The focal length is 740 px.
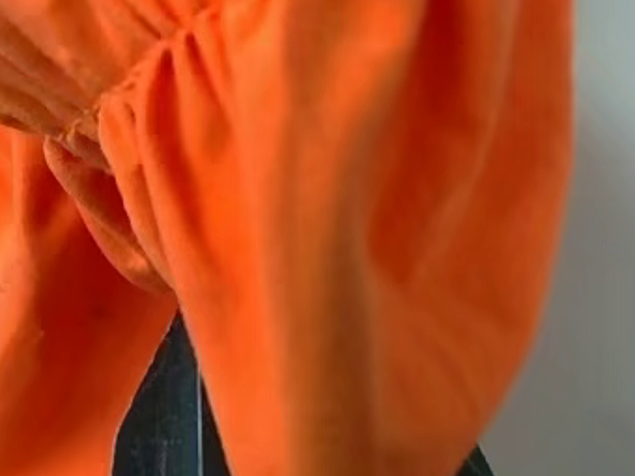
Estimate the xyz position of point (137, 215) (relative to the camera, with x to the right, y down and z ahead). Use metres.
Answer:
(-0.017, -0.002, 0.066)

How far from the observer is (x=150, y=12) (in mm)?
63

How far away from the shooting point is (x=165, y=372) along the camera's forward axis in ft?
0.221

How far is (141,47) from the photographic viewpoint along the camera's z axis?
65 mm

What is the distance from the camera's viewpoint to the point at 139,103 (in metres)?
0.063

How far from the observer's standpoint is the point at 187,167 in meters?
0.063

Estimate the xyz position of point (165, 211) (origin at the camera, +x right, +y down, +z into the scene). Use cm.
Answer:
(-1.3, -0.2, 6.3)

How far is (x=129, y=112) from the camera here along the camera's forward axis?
65 millimetres

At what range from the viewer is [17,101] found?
7.4 centimetres

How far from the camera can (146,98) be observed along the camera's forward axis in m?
0.062

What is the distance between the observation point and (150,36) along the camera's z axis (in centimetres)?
6.4
